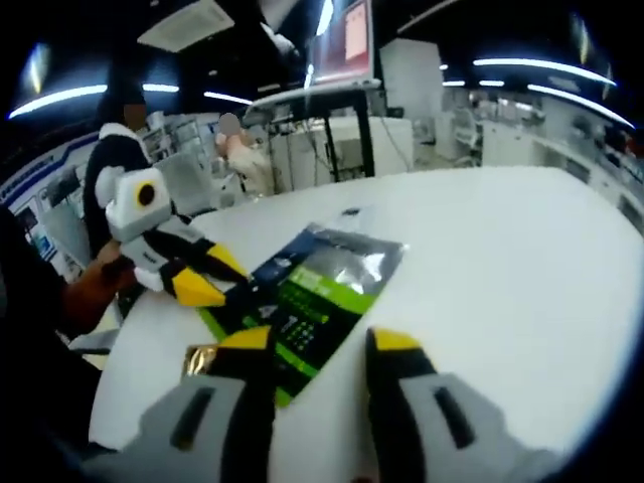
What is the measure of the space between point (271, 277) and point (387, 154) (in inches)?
72.13

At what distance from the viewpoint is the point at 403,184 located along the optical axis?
12.55 inches

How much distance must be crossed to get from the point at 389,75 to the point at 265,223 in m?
4.466

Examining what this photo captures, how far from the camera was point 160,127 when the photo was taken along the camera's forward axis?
11.239ft

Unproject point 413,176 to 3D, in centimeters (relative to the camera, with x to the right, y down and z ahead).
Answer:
(16.6, -11.1, 34.6)

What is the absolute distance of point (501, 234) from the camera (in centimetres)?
17.4

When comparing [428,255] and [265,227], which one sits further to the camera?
[265,227]

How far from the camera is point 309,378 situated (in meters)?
0.103

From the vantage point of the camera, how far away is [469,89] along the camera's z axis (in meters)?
2.825

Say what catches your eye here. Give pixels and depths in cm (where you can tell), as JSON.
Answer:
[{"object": "gold sachet", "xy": [201, 357], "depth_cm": 12.0}, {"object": "green packet", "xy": [317, 297], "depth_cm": 15.7}, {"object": "white table", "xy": [503, 262]}]

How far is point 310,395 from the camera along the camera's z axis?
0.095m

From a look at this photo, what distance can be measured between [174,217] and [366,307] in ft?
0.767

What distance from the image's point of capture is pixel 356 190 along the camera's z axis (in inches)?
12.70

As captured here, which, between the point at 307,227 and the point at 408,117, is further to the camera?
the point at 408,117

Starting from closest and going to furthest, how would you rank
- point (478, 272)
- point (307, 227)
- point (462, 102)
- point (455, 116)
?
point (478, 272), point (307, 227), point (455, 116), point (462, 102)

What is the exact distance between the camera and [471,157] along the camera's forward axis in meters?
2.305

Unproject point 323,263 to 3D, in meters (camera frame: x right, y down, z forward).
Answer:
(0.002, 0.023, 0.190)

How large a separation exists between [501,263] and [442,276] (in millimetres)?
70
